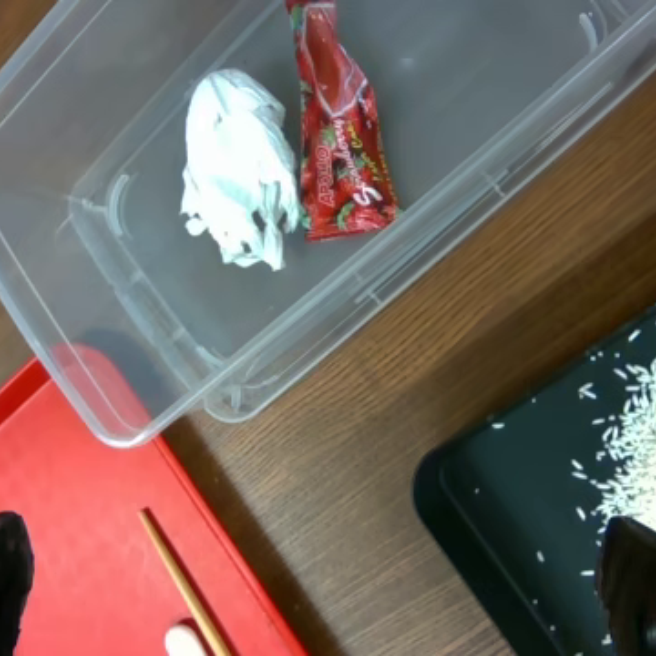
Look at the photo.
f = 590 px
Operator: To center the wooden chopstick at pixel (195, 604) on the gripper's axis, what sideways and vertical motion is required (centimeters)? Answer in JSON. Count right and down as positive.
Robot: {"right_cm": -7.2, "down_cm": 22.7}
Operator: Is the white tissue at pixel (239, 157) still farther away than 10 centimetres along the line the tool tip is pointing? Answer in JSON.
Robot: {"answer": true}
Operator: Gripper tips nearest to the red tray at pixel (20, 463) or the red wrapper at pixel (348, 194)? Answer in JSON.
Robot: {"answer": "red wrapper"}
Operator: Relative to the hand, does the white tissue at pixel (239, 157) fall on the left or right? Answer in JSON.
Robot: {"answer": "left"}
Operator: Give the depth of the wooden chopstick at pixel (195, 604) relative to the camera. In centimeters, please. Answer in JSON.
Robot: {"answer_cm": 35.3}
